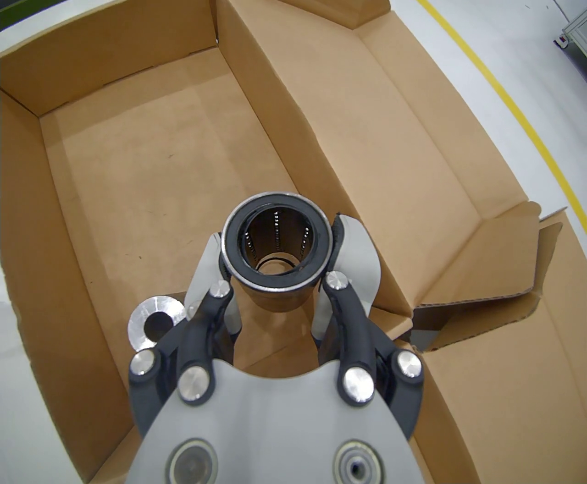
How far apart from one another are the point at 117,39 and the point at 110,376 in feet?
0.94

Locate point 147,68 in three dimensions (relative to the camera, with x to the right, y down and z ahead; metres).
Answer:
(-0.141, -0.173, 0.221)

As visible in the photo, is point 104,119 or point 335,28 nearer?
point 104,119

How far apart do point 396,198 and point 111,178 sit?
0.24 metres

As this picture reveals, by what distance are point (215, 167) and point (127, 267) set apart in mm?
116

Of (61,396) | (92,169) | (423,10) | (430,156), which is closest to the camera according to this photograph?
(61,396)

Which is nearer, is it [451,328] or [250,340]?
[451,328]

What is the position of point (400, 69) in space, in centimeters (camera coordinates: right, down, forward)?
(15.2, -21.2, 26.8)

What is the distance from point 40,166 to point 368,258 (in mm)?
283

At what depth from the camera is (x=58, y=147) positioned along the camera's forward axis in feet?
0.66

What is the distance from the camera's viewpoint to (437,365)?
0.12m

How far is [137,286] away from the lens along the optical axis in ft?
0.60

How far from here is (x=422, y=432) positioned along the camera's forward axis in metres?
0.16

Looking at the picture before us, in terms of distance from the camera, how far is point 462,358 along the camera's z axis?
133mm

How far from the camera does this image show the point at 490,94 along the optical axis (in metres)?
1.09

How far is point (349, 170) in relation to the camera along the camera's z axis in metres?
0.15

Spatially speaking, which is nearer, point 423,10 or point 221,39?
point 221,39

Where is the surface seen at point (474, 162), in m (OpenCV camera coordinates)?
(0.230, -0.084, 0.245)

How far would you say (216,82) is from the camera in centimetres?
22.5

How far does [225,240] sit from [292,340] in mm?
120

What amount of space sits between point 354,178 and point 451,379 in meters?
0.14

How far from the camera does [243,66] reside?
0.643 ft

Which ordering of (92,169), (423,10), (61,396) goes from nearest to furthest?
(61,396)
(92,169)
(423,10)
